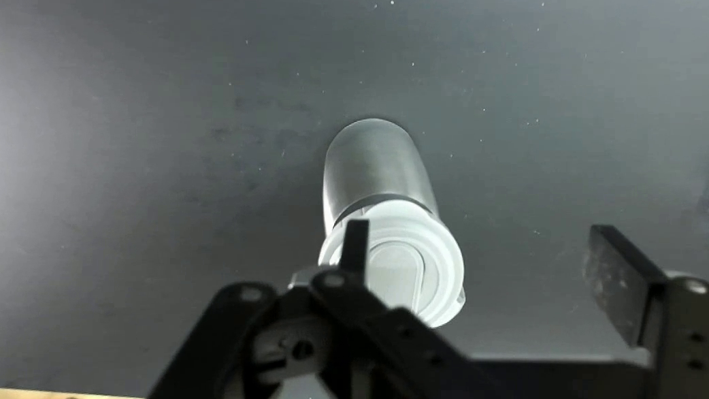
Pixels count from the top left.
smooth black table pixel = (x=529, y=113)
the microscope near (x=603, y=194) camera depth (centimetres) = not in this picture
